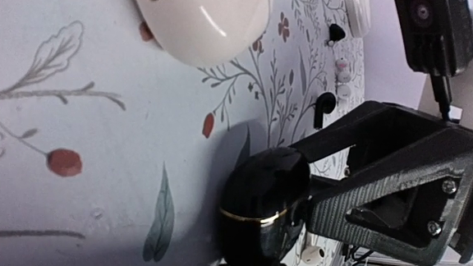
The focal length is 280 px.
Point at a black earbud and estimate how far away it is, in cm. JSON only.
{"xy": [325, 103], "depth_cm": 20.9}
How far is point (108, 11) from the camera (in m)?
0.05
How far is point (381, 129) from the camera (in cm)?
14.9
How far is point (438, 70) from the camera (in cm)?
11.1
